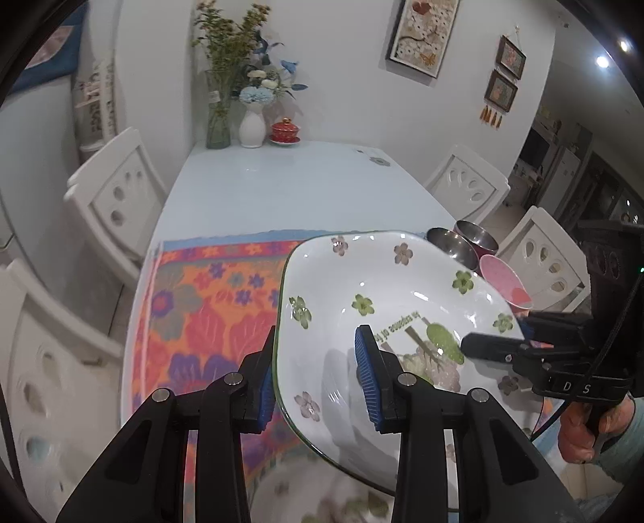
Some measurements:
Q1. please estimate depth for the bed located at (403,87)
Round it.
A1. not visible

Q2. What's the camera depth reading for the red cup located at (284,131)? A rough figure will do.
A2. 758 mm

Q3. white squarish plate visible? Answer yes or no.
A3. yes

